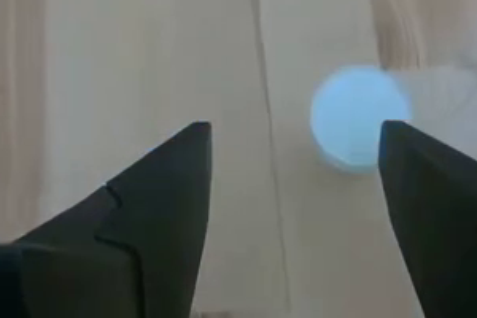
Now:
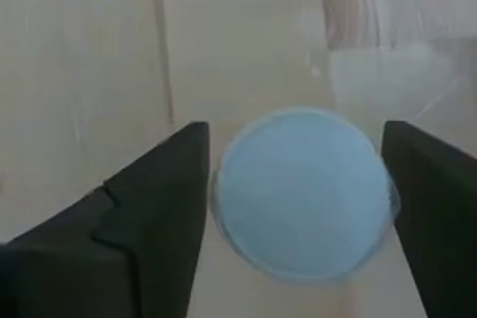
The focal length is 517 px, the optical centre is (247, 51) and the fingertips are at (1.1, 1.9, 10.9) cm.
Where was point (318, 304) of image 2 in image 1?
[383, 264]
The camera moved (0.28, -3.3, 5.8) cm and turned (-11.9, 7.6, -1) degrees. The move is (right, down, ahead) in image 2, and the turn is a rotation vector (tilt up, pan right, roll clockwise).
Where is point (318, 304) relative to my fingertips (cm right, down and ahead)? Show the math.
Same point in image 1: (383, 264)
Lens distortion: small
Corrected for the turn = (383, 264) rotated by (11.9, -7.6, 1) degrees = (303, 145)
Disparity in y = 145 − 304 = -159 px
Pixels from centre = 145 − 51 = 94 px
Depth = (focal length × move down − pixels from centre × move ahead) ÷ disparity = (517 × (-3.3) − 94 × 5.8) ÷ (-159) = (-1706.1 − 545.2) ÷ (-159) = -2251.3 ÷ (-159) = 14.2 cm
Right of the camera = (x − centre x) × depth ÷ focal length = (318 − 247) × 14.2 ÷ 517 = 2.0 cm
Down from the camera = (y − centre y) × depth ÷ focal length = (304 − 51) × 14.2 ÷ 517 = 6.9 cm
From the fingertips = (right, down, depth) − fingertips = (2.0, 6.9, 14.2) − (1.1, 1.9, 10.9) = (0.9, 5.0, 3.3) cm
Is that point where the fingertips would close? no
